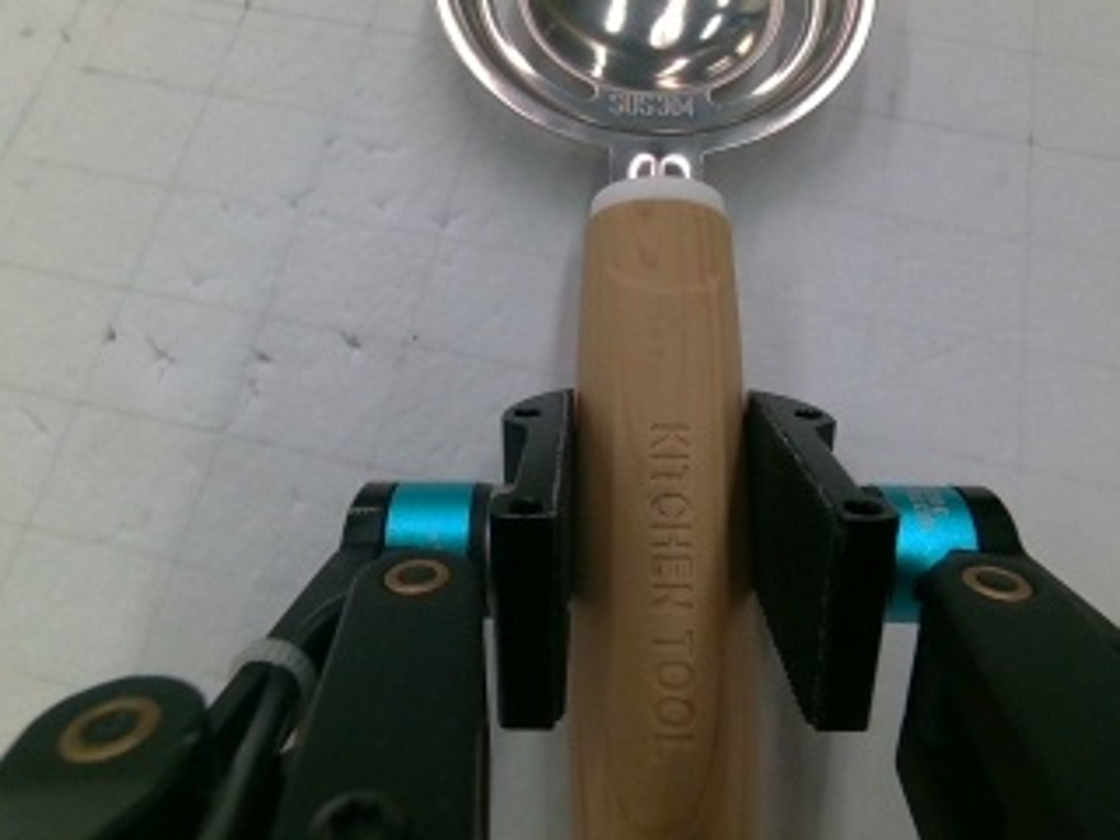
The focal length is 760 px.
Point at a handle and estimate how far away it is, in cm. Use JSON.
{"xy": [663, 663], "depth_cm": 7.7}
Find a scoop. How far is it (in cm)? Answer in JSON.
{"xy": [663, 78], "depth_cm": 11.8}
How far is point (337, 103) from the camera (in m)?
0.134
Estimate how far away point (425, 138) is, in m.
0.132
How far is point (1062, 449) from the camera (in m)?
0.116
